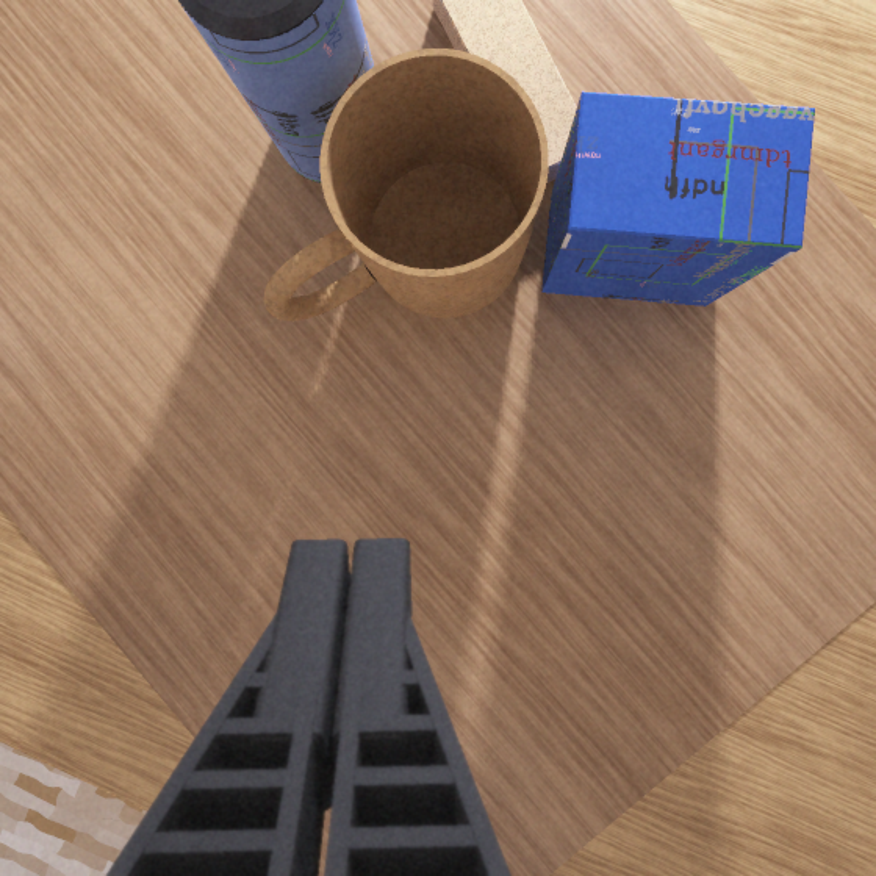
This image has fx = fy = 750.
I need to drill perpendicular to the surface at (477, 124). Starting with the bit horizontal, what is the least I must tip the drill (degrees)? 1
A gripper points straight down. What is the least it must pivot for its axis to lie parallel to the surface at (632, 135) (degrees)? 90
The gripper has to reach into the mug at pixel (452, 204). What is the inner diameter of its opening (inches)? 2.9
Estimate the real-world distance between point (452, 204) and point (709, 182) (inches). 5.2
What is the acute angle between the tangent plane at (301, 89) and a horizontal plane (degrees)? 90
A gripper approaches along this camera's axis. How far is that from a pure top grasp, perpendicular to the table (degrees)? 3
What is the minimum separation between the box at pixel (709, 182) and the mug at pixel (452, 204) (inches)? 0.3
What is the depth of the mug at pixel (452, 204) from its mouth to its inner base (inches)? 3.6
